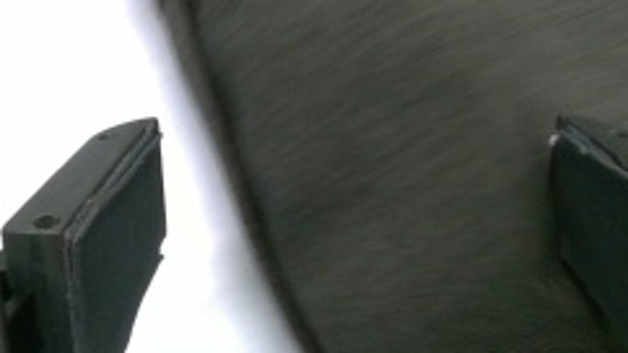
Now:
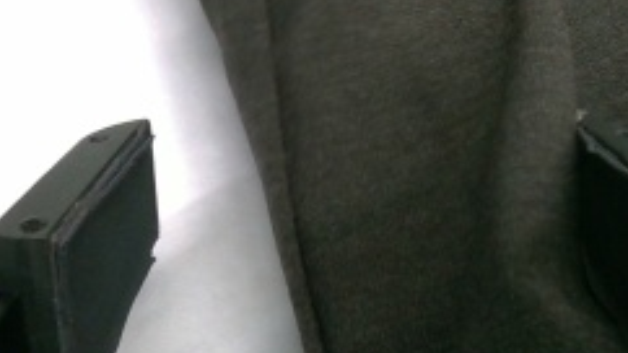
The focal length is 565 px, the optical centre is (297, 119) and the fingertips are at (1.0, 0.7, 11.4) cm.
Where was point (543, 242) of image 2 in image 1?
[523, 240]
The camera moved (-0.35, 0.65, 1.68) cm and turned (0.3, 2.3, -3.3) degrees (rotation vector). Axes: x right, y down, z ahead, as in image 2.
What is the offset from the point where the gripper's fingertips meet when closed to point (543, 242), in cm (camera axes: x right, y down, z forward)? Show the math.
Match in image 1: (523, 240)
Lens distortion: small
Without the rotation = (523, 240) rotated by (-0.3, -2.3, 3.3) degrees = (490, 253)
Disparity in x = 490 - 543 = -53 px
Pixels from centre = 490 - 297 = 193 px
Depth = (focal length * move right - pixels from centre * move ahead) / disparity = (565 * (-0.35) - 193 * 1.68) / (-53) = (-197.75 - 324.24) / (-53) = -521.99 / (-53) = 9.8 cm
Right of the camera = (x - centre x) * depth / focal length = (543 - 297) * 9.8 / 565 = 4.3 cm
Down from the camera = (y - centre y) * depth / focal length = (242 - 119) * 9.8 / 565 = 2.1 cm
From the fingertips = (right, down, depth) - fingertips = (4.3, 2.1, 9.8) - (1.0, 0.7, 11.4) = (3.3, 1.4, -1.6) cm
Between the fingers? maybe
